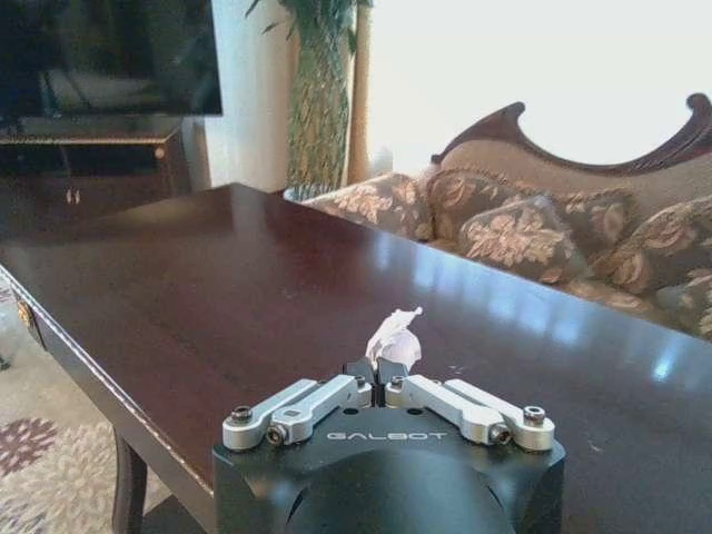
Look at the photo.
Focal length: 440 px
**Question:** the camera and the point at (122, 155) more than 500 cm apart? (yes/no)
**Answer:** no

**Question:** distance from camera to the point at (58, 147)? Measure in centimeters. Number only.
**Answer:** 213

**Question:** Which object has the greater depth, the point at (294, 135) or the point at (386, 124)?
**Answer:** point at (386, 124)

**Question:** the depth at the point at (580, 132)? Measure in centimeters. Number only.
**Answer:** 159

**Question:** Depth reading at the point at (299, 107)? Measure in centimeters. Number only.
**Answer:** 215

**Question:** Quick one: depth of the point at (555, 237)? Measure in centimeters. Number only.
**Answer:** 134

